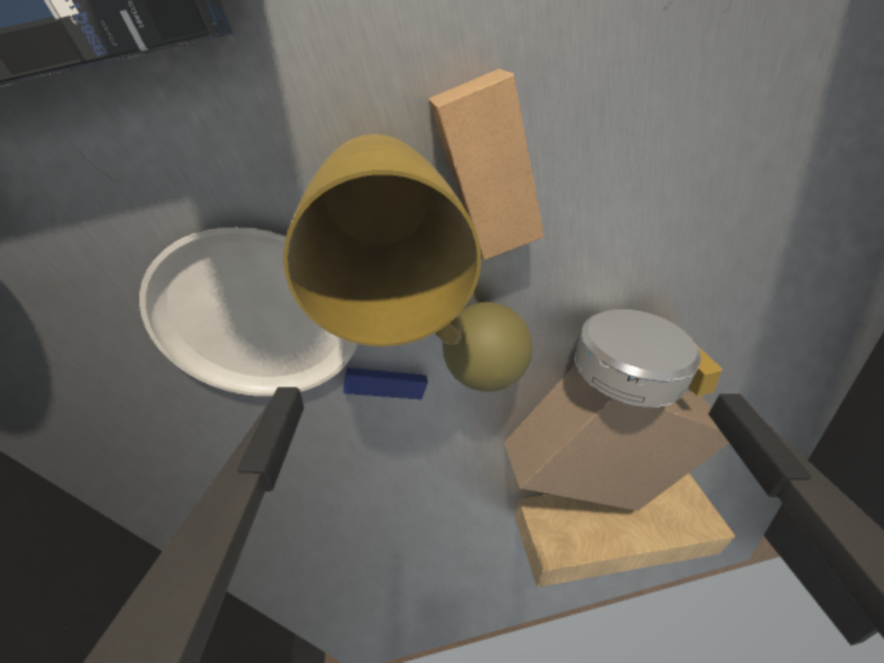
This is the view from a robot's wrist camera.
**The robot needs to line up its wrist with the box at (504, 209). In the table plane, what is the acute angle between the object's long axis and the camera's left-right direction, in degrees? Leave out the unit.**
71

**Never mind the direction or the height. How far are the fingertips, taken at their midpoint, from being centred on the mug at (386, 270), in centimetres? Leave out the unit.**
2.8

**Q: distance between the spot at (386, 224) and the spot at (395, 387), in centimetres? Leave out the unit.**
14.1

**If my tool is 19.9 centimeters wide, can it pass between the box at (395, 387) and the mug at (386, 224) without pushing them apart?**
no

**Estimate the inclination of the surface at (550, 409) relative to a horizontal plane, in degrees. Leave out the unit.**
90

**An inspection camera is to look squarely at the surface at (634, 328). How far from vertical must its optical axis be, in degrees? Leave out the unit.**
90

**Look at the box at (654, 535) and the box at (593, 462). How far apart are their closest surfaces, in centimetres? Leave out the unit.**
3.4

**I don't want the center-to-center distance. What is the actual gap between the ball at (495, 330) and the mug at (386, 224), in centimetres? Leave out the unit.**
1.7

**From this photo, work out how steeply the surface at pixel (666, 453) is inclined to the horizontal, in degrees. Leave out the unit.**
0

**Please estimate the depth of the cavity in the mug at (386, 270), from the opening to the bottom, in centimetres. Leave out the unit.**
9.8

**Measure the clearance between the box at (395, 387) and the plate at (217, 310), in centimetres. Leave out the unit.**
0.8

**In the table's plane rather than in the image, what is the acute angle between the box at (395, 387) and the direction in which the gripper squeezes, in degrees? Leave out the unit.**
14

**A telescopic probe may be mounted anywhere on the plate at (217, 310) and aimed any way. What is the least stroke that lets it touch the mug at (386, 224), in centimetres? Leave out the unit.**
1.6

